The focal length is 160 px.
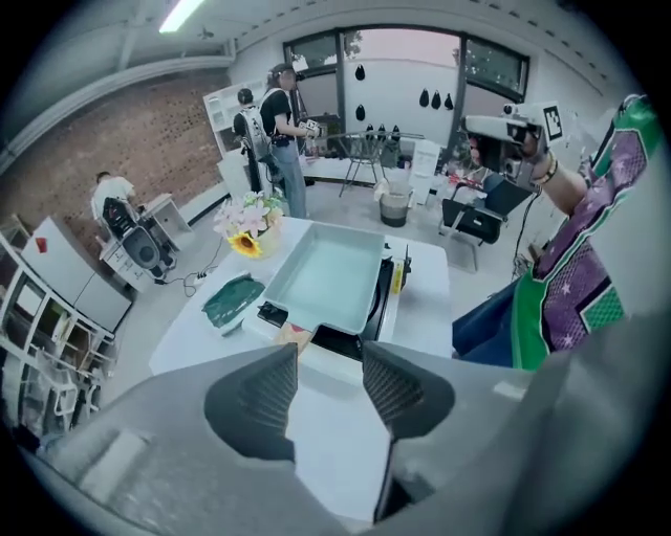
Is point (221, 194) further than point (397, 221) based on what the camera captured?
Yes

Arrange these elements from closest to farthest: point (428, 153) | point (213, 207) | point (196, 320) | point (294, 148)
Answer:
point (196, 320) < point (294, 148) < point (428, 153) < point (213, 207)

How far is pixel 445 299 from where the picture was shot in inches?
14.07

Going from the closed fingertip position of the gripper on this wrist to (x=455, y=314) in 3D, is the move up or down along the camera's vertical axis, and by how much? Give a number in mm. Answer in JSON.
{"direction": "down", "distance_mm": 346}

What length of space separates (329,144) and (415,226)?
2178mm

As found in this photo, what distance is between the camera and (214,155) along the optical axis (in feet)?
7.139

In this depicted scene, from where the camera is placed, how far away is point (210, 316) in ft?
1.009

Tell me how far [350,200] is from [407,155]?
4.035 ft

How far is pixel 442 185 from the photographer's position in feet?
5.262

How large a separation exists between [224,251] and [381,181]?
1.989 m

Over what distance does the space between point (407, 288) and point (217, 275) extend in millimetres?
573

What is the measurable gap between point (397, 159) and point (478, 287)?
211.2 centimetres

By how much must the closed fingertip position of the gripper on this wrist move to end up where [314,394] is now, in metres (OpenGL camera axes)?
(-0.043, -0.209, -0.160)

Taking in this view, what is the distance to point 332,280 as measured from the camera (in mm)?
299

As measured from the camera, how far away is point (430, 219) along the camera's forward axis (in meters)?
1.844

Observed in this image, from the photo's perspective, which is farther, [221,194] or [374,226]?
[221,194]

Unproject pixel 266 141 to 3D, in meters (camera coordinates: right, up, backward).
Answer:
(-0.530, 1.021, -1.056)

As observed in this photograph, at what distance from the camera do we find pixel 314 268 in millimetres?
317

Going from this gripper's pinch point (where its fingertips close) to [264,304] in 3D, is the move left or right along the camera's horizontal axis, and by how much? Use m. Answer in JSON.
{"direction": "left", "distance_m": 0.137}

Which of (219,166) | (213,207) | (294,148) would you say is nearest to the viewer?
(294,148)

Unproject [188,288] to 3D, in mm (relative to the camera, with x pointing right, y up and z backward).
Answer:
(-1556, -250, -1372)

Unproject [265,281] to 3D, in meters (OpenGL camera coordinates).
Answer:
(-0.185, -0.044, -0.429)

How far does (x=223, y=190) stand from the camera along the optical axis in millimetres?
2656

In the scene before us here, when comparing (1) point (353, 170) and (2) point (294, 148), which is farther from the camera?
(1) point (353, 170)

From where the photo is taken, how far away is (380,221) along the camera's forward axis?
6.091ft

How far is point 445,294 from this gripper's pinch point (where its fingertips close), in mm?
392

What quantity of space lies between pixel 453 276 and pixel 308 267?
154.9 centimetres
